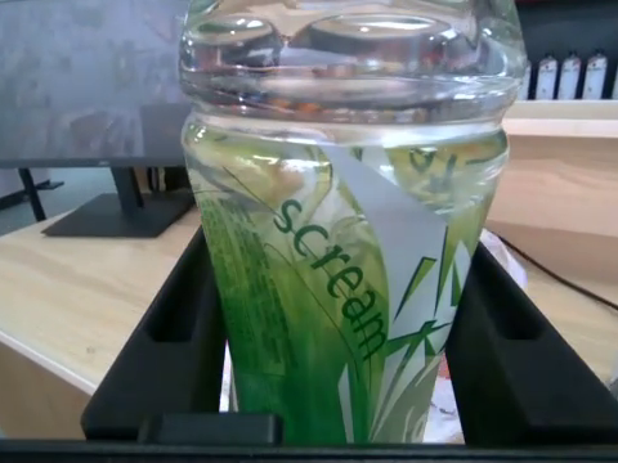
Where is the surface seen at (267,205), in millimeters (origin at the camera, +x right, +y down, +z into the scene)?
(-7, -5, 74)

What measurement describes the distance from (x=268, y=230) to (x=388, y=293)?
0.084ft

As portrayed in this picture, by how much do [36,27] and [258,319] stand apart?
847 millimetres

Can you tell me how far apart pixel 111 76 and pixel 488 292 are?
0.77m

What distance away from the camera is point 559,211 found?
620 mm

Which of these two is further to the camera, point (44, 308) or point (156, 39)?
point (156, 39)

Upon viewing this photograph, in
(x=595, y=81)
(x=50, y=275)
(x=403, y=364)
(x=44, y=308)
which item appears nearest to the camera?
(x=403, y=364)

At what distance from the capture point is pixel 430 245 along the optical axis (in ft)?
0.26

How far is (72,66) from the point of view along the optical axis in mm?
713

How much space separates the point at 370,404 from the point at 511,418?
0.101 feet

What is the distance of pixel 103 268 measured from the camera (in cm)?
62.1

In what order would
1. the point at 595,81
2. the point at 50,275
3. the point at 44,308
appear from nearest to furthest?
the point at 44,308 < the point at 50,275 < the point at 595,81

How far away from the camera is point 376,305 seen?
0.08m

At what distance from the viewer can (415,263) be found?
7.9 centimetres

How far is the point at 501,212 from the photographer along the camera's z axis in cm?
65.7

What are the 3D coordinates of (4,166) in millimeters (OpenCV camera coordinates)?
(-565, -121, 767)

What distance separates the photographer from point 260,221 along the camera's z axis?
76 millimetres

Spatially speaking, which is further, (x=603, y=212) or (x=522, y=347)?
(x=603, y=212)

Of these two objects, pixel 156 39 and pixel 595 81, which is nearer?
pixel 156 39

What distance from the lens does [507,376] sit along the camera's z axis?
0.07 metres

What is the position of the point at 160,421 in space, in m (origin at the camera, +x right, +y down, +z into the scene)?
(-0.022, 0.028, 0.061)

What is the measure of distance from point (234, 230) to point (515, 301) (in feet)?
0.20

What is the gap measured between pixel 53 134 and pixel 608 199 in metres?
0.90
